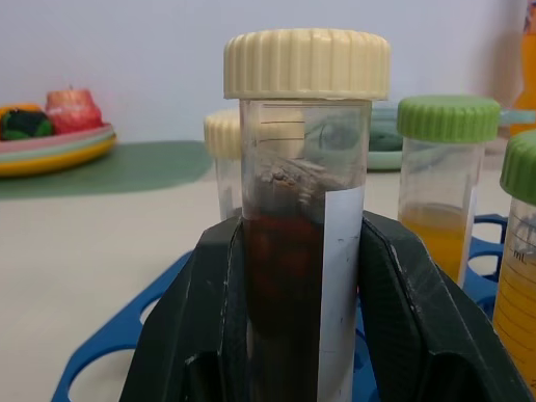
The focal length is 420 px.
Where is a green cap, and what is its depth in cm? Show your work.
Pixel: (430, 117)
Opposite edges: (398, 119), (499, 119)
Span in the image = 499 - 398 = 101 px
True span ≈ 3.3 cm
Distance from the camera = focal length · true span / span in the image = 420 · 3.3 / 101 = 13.7 cm
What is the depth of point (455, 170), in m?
0.146
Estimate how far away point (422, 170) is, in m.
0.150
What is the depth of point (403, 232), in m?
0.081
